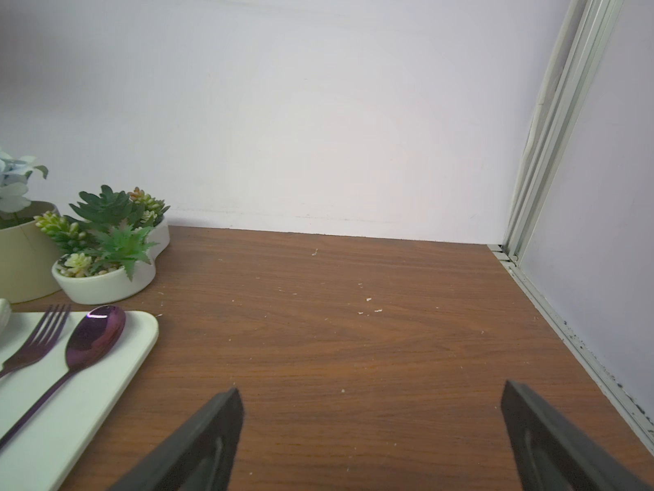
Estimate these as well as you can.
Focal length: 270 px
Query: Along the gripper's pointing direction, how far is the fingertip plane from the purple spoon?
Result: 124 mm
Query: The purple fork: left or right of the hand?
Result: Left
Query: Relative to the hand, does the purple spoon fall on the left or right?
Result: Left
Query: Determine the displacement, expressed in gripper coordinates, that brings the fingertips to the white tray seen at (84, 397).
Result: 222 mm left, then 108 mm down, then 80 mm forward
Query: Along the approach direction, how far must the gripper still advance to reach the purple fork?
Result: 126 mm
